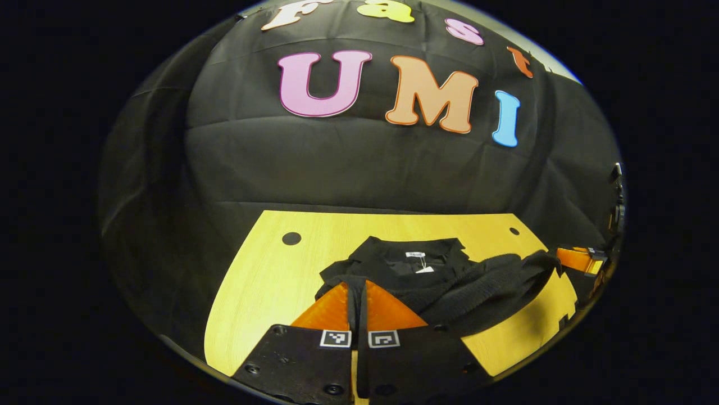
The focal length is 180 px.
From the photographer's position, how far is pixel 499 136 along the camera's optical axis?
0.50 m

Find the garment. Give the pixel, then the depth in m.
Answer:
(427,275), 0.329 m

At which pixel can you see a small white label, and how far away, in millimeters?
[417,255], 403 millimeters

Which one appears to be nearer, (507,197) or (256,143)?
(256,143)

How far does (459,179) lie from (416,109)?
0.34 metres

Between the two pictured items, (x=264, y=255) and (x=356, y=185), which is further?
(x=356, y=185)

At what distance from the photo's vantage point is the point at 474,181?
0.61 metres

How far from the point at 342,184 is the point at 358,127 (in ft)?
0.73

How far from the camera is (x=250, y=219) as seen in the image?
2.053 ft

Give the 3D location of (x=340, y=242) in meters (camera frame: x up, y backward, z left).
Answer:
(-0.112, -0.447, 0.048)

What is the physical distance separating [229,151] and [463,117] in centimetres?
83.7

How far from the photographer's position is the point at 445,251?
39.9cm

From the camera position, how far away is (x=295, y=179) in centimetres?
57.5

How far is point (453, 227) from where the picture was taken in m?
0.53

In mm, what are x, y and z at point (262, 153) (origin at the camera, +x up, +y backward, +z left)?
(194, -511, 324)

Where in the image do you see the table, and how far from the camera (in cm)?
[264,292], 28.6 cm

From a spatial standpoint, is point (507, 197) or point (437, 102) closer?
point (437, 102)

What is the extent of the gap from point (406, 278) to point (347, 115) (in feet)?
1.70

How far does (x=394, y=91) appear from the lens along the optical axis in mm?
432

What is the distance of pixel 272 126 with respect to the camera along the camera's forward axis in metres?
0.47
